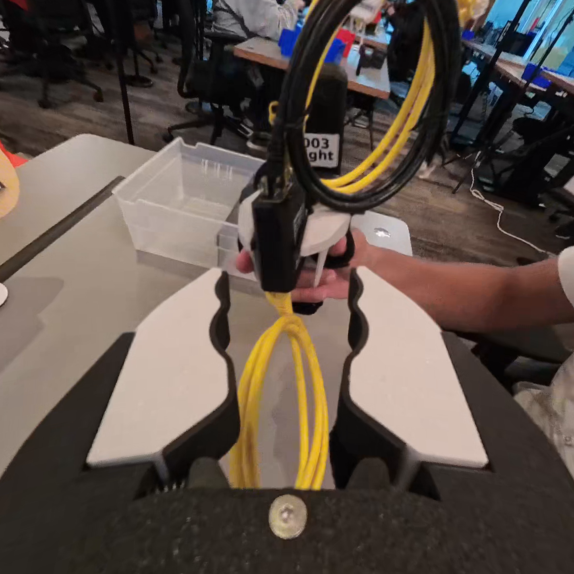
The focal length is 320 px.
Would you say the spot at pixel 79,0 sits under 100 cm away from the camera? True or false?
false
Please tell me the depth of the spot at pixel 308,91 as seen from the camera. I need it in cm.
Around 14 cm.
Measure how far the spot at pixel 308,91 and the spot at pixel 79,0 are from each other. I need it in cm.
About 311 cm.
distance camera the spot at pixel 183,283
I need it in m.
The camera is 0.47 m from the spot at pixel 183,283.
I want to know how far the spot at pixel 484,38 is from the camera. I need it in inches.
Depth: 194 in.
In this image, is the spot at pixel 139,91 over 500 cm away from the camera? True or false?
false
